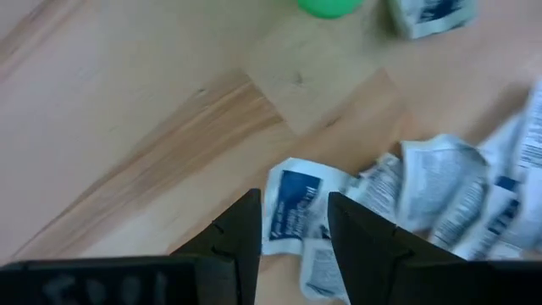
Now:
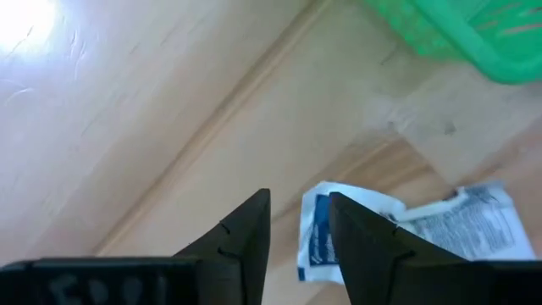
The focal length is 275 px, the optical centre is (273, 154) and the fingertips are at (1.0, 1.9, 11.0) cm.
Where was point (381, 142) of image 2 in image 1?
[233, 88]
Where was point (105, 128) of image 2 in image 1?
out of view
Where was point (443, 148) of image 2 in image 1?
[292, 98]
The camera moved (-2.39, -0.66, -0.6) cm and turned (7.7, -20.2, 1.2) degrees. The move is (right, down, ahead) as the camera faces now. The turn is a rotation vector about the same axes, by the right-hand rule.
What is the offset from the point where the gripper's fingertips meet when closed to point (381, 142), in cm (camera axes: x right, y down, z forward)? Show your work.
In image 1: (233, 88)
Lens distortion: small
With the camera's turn undone = (233, 88) rotated by (-7.7, 20.2, -1.2) degrees = (330, 126)
Parallax in x = 330 - 381 = -51 px
Pixels from centre = 330 - 273 = 57 px
Depth = (focal length × move right - pixels from centre × move ahead) / parallax = (275 × (-2.39) - 57 × (-0.6)) / (-51) = (-657.25 - (-34.2)) / (-51) = -623.05 / (-51) = 12.2 cm
Right of the camera = (x - centre x) × depth / focal length = (381 - 273) × 12.2 / 275 = 4.8 cm
Down from the camera = (y - centre y) × depth / focal length = (142 - 154) × 12.2 / 275 = -0.5 cm
Offset = (right, down, depth) - fingertips = (4.8, -0.5, 12.2) - (1.0, 1.9, 11.0) = (3.8, -2.4, 1.2) cm
Between the fingers? no
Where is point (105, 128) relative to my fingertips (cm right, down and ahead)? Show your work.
In image 1: out of view, so can't triangulate
Estimated depth ≈ 14.9 cm
Right of the camera = (x - centre x) × depth / focal length = (105 - 273) × 14.9 / 275 = -9.1 cm
Down from the camera = (y - centre y) × depth / focal length = (128 - 154) × 14.9 / 275 = -1.4 cm
Offset = (right, down, depth) - fingertips = (-9.1, -1.4, 14.9) - (1.0, 1.9, 11.0) = (-10.1, -3.3, 3.9) cm
Between the fingers? no
